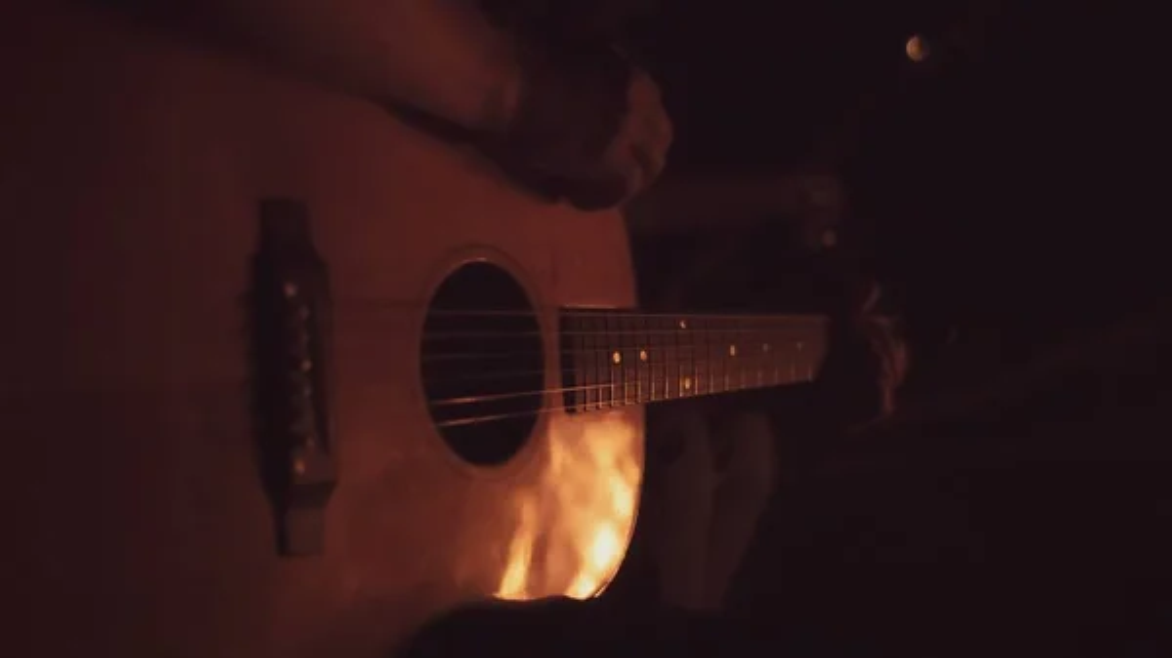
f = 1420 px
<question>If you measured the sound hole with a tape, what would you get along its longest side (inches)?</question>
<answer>4.1 inches.</answer>
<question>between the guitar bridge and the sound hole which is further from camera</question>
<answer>The sound hole.</answer>
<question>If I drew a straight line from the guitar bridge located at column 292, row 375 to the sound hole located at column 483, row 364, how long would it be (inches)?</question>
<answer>6.2 inches.</answer>
